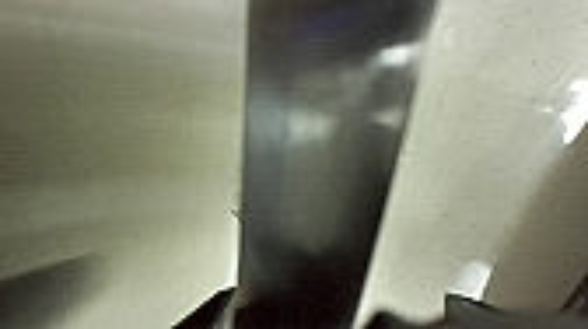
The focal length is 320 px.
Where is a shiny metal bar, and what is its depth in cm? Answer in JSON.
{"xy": [334, 47], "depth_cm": 7.2}
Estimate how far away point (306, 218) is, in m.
0.09
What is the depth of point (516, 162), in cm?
67.2
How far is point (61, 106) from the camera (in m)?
0.20
